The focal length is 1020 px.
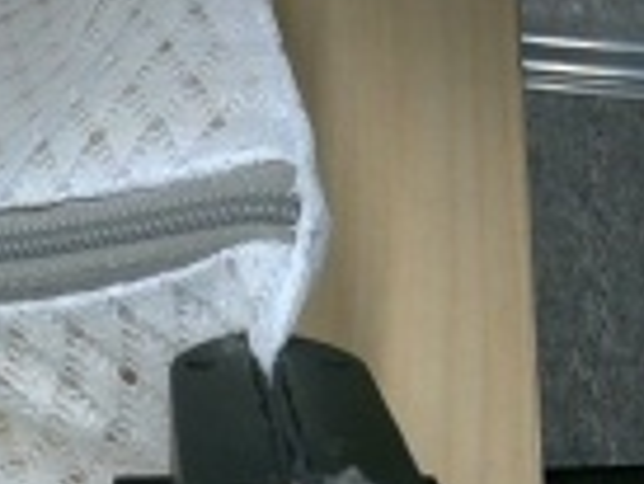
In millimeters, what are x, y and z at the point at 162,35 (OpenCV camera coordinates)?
(-26, -32, 161)

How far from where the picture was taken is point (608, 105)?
1105 mm

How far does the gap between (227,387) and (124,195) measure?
0.051 m

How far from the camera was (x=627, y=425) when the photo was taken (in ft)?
2.830

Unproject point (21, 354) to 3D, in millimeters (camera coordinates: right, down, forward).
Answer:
(-38, 14, 123)

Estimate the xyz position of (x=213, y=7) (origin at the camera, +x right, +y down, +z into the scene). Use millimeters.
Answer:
(-18, -37, 164)

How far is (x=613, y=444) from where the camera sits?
0.851 metres

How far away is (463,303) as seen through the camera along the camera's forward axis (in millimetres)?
149

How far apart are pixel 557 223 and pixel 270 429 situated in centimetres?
93.5

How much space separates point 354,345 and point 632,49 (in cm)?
106.6

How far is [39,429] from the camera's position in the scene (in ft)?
0.389

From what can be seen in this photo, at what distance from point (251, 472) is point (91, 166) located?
7.3 centimetres

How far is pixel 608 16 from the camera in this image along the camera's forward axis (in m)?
1.168

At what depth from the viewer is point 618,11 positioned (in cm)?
117.3

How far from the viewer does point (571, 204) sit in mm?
1011

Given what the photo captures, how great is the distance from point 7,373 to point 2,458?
0.47 inches

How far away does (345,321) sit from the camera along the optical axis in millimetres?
139
